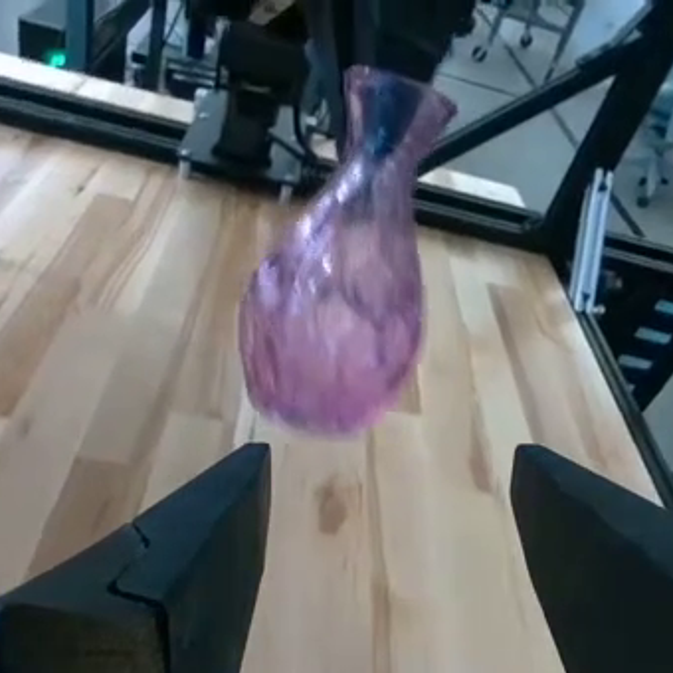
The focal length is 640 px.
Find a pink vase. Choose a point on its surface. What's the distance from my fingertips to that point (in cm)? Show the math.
Where the fingertips would meet: pixel (402, 474), depth ≈ 11.0 cm
Pink vase: pixel (331, 303), depth ≈ 19.6 cm
Ahead = object depth − fingertip depth = 19.6 − 11.0 = 8.6 cm
Right of the fingertips ≈ -1.3 cm
Down from the fingertips ≈ -3.7 cm
Straight-line distance = √(ahead² + right² + down²) = √(8.6² + (-1.3)² + (-3.7)²) = 9.5 cm
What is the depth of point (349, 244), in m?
0.20
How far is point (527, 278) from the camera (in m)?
0.69
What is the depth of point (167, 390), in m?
0.43
